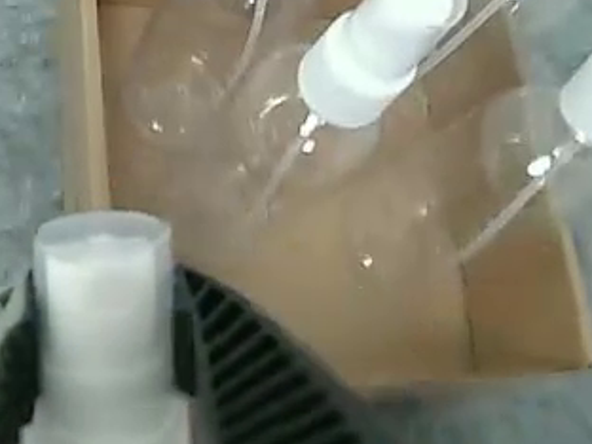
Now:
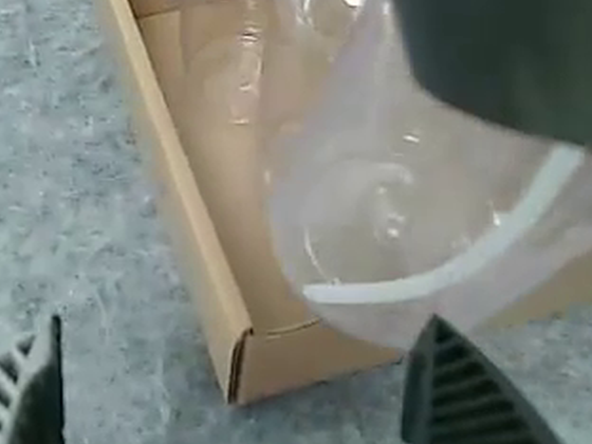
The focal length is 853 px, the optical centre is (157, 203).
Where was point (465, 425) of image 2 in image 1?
on the gripper
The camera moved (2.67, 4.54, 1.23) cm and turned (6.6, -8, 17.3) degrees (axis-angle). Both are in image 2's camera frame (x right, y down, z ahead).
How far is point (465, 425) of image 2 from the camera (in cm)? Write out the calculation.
Match in image 1: it moves with the camera, so can't triangulate
Depth ≈ 10.1 cm
